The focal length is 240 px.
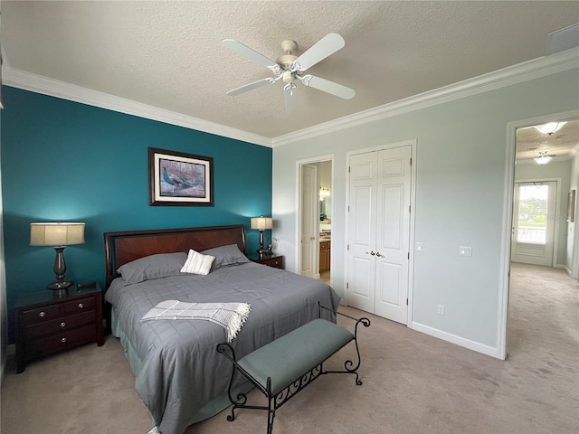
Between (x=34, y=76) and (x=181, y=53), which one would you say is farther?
(x=34, y=76)

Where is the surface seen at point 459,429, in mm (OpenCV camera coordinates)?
(1199, 1499, 1720)

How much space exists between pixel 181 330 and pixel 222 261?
1.81 meters

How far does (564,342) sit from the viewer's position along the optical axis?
282 centimetres

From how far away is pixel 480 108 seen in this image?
2584 mm

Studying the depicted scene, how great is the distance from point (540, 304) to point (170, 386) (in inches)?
212

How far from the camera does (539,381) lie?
219 cm

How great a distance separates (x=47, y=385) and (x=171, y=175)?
2539 mm

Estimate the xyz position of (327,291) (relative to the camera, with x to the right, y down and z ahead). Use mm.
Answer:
(416, 827, 2697)

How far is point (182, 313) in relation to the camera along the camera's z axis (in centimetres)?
192

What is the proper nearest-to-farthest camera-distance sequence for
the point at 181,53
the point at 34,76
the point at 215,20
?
the point at 215,20 → the point at 181,53 → the point at 34,76

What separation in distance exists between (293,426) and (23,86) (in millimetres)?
4028

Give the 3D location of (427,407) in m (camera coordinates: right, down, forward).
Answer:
(1.08, 1.49, 1.91)

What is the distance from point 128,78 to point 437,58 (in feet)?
9.95

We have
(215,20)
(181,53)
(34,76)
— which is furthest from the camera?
(34,76)

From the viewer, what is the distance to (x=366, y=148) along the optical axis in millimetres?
3502

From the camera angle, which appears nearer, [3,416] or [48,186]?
[3,416]

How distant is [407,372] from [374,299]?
1.24 metres

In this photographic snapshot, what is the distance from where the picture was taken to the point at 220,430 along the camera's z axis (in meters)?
1.70

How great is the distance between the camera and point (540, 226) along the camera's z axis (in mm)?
6582

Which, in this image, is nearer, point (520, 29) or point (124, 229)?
point (520, 29)

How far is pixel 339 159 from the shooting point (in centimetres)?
383

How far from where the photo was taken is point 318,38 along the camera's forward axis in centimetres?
192
